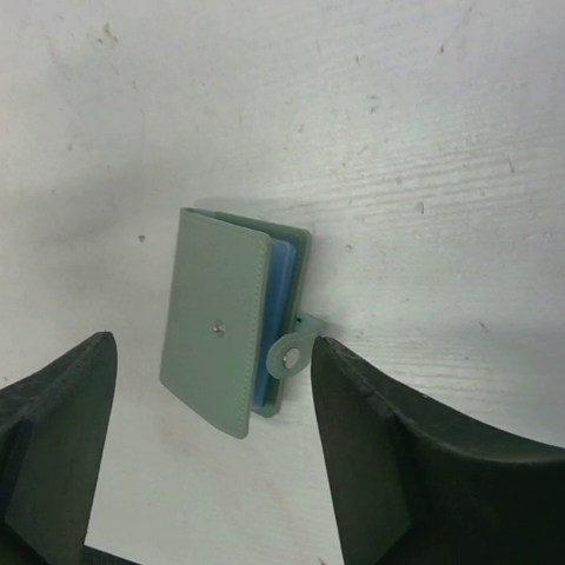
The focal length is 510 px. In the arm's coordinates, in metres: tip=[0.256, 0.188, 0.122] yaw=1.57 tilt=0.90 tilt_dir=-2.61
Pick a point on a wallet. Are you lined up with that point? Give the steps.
Wallet: pixel (217, 347)
Spot straight below the gripper: (347, 291)
Gap right in the image ~ -0.057 m
Gap up in the image ~ -0.030 m
Image right, in the arm's axes = (cos(yaw), sin(yaw)) = (cos(1.57), sin(1.57)) = (0.001, 1.000)
Image up, in the arm's axes = (-sin(yaw), cos(yaw)) = (-1.000, 0.001)
Move = gap right * image right + gap up * image up = -0.057 * (0.001, 1.000) + (-0.030) * (-1.000, 0.001) = (0.030, -0.057) m
Target = tip + move = (0.256, 0.188) + (0.030, -0.057) = (0.286, 0.131) m
Distance to move = sqrt(0.030**2 + (-0.057)**2) = 0.064 m
Lined up (within 0.02 m)? 0.064 >= 0.02, so no
